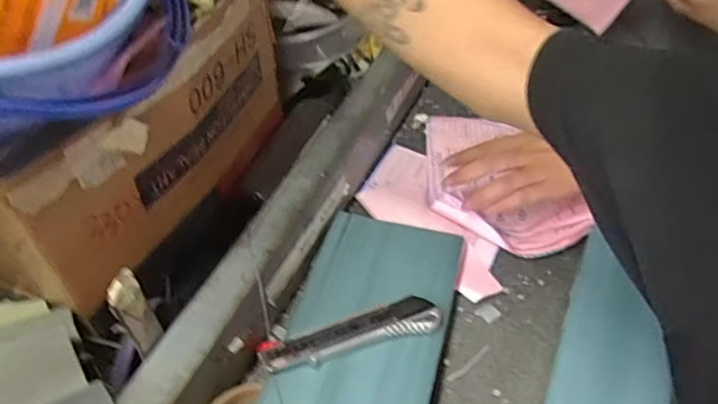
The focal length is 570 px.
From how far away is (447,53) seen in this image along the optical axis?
0.323m

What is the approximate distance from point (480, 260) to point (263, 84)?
28.2 centimetres

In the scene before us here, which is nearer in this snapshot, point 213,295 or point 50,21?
point 50,21

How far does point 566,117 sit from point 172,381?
315 millimetres

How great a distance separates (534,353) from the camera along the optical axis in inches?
19.34

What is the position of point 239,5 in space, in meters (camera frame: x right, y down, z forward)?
(-0.101, -0.166, 0.483)

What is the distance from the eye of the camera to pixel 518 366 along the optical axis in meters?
0.482

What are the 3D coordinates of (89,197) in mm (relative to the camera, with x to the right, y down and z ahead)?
(-189, -3, 401)

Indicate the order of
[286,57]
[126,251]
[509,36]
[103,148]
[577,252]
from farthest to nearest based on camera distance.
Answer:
1. [286,57]
2. [577,252]
3. [126,251]
4. [103,148]
5. [509,36]

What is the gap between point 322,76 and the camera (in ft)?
2.273

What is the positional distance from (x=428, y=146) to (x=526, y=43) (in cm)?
36.8

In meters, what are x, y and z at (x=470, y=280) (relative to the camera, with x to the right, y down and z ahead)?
(0.105, 0.074, 0.537)

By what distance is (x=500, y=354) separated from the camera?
490 millimetres

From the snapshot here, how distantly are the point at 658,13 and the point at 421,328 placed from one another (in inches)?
25.26

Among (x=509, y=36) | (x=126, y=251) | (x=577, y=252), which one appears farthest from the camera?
(x=577, y=252)

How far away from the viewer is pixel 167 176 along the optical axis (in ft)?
1.540

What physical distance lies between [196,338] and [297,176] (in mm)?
177

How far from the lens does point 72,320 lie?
0.435 metres

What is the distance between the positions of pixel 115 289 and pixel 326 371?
167mm

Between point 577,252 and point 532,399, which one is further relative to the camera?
point 577,252

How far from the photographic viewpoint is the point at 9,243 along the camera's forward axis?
1.290ft

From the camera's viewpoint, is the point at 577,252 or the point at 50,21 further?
the point at 577,252

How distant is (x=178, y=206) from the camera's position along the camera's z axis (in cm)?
50.2
